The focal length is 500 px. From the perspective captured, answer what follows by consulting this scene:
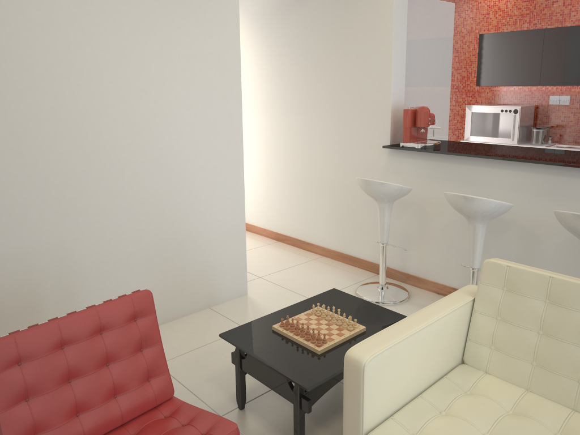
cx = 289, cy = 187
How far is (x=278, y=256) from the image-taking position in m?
5.17

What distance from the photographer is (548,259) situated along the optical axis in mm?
3492

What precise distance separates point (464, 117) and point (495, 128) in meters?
0.84

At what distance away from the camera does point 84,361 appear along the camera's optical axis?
203 cm

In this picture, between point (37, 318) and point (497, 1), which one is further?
point (497, 1)

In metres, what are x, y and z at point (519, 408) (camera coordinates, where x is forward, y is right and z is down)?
(2.02, 0.93, 0.89)

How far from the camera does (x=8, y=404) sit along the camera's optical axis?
1.84m

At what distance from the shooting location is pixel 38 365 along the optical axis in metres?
1.91

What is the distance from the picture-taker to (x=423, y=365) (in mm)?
2106

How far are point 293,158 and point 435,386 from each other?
3402 mm

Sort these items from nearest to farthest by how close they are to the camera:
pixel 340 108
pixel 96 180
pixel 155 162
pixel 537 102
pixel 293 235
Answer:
pixel 96 180, pixel 155 162, pixel 340 108, pixel 293 235, pixel 537 102

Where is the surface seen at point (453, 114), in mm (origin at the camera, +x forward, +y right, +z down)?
(7254, 2364, -1059)

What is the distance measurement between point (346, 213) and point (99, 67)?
2.63 m

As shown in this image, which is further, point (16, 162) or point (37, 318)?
point (37, 318)

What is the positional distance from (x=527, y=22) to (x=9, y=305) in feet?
20.9

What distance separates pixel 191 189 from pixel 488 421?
8.16 feet

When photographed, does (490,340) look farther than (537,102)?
No

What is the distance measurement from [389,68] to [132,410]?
325cm

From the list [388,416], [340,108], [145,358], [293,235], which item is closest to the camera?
[388,416]

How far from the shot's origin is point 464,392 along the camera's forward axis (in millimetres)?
2141

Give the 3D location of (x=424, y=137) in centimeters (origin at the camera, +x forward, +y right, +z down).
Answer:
(428, 115, -43)

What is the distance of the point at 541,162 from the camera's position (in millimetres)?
3330

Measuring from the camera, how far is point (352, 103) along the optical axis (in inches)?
181
